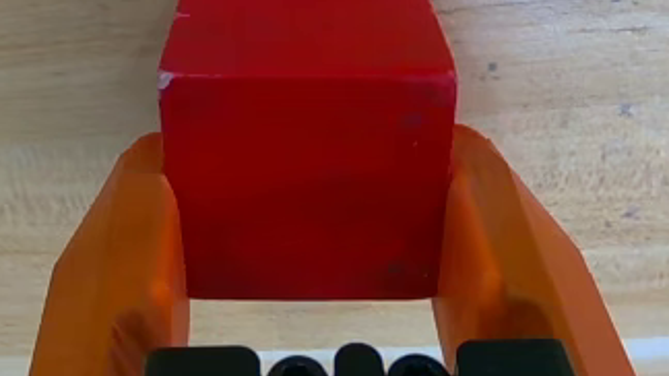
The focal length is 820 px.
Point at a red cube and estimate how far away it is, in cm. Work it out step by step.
Location: (308, 85)
Endpoints: (164, 135), (451, 135)
Size in the image = 451 - 164 = 287 px
Real size ≈ 4.0 cm
Depth = focal length · real size / size in the image = 820 · 4.0 / 287 = 11.4 cm
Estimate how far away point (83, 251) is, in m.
0.11
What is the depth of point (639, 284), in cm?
17.1
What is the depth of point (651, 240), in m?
0.17
